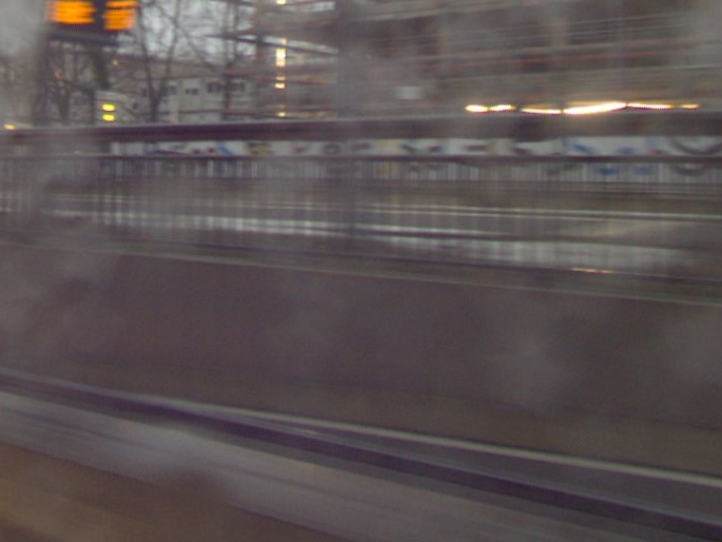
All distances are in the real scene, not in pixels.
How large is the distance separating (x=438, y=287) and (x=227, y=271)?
2.20 meters

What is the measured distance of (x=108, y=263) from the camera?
35.8 feet

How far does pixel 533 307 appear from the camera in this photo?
340 inches

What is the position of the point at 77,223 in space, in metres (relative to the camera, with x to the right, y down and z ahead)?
(-3.78, -0.59, 13.82)

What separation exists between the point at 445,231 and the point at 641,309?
11.5 feet

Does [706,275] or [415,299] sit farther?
[415,299]

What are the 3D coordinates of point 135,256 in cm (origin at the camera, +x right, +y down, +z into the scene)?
(-230, -11, 1071)

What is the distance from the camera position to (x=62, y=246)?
39.6 ft

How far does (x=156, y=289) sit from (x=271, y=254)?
1.25 metres

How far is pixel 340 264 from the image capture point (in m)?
10.1

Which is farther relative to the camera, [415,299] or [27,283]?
[27,283]

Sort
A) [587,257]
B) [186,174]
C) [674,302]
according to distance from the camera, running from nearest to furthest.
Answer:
[674,302]
[587,257]
[186,174]

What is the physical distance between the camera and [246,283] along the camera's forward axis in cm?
979

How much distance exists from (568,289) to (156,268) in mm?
4093

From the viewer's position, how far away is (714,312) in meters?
7.99

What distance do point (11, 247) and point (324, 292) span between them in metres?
4.15

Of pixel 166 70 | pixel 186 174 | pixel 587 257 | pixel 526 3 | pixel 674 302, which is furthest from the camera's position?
pixel 166 70

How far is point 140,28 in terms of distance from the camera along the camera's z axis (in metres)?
13.9

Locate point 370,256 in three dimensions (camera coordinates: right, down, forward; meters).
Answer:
(0.06, -0.12, 9.52)

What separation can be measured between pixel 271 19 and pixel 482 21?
29.4m

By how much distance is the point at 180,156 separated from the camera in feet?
34.5

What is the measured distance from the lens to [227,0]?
53.9 metres

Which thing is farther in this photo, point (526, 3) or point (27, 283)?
point (526, 3)
